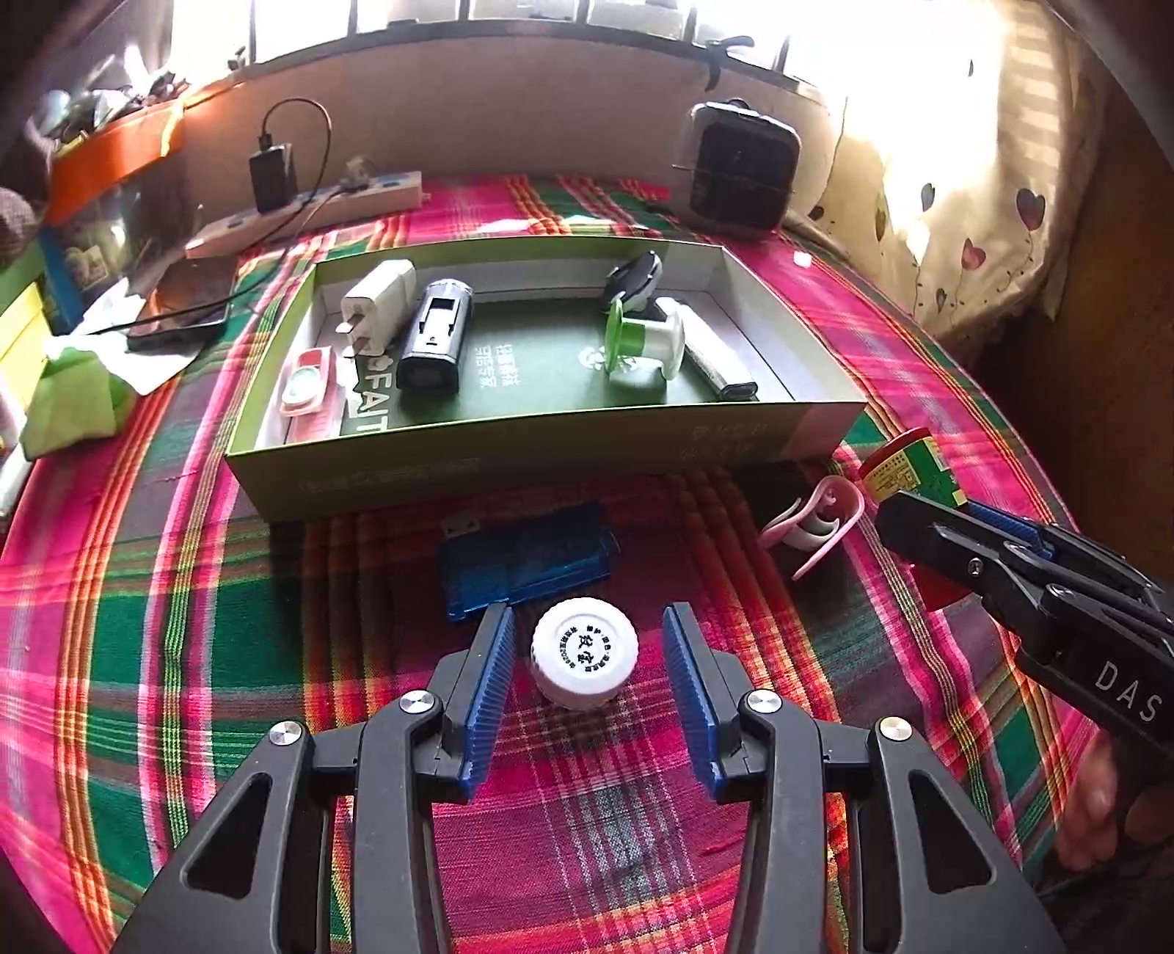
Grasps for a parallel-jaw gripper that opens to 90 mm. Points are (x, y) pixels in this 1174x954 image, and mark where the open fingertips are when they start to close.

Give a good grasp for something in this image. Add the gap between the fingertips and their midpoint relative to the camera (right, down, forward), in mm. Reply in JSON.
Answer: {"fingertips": [[558, 341], [721, 389]], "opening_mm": 77, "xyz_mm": [24, -61, 197]}

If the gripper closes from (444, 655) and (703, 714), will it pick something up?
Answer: Yes

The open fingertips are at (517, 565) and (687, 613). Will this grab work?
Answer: No

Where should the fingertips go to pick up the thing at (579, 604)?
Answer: [[499, 630], [662, 691]]

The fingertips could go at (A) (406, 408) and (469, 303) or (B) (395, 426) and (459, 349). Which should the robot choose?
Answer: A

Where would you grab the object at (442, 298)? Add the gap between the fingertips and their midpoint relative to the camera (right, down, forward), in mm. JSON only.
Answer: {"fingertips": [[431, 408], [481, 303]], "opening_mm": 86, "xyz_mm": [-58, -70, 194]}

